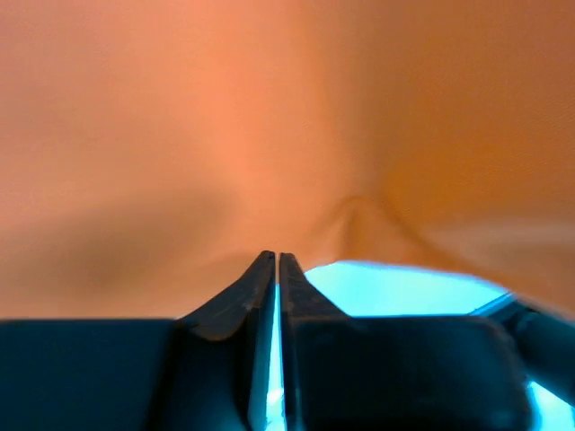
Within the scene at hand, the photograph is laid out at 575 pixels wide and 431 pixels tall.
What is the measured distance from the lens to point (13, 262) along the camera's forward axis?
0.140 metres

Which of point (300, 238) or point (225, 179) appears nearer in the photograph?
point (225, 179)

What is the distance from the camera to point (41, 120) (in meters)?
0.127

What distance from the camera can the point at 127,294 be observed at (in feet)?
0.540

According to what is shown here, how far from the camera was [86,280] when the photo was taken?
154 millimetres

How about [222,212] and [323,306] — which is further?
[222,212]

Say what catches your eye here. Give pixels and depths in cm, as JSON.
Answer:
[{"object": "trousers", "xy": [225, 135], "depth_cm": 15.5}]

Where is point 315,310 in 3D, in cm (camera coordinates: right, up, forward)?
(0.6, -2.2, 8.4)

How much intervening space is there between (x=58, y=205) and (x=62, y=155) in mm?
20

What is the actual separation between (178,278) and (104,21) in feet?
0.366

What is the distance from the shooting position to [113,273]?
0.158m

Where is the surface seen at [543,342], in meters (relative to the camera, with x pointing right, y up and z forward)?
(0.210, -0.101, 0.288)

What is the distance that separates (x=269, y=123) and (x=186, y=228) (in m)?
0.062

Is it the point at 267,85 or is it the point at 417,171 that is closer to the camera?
the point at 267,85

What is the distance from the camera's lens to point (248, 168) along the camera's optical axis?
0.166 meters

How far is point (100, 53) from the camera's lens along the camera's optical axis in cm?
12.7

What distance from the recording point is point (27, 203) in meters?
0.134

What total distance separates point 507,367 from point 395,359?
10mm
